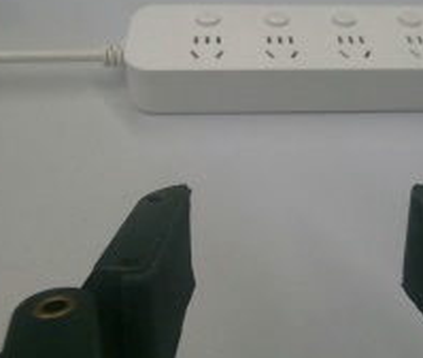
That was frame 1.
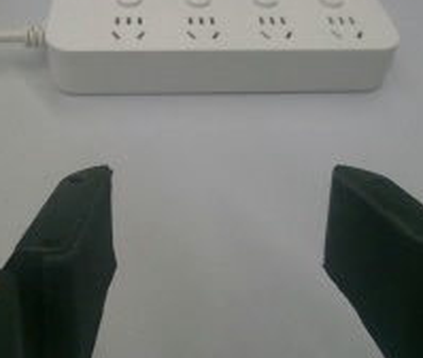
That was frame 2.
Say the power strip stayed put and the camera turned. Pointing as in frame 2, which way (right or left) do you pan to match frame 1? Left
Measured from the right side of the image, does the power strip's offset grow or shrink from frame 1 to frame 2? Grow
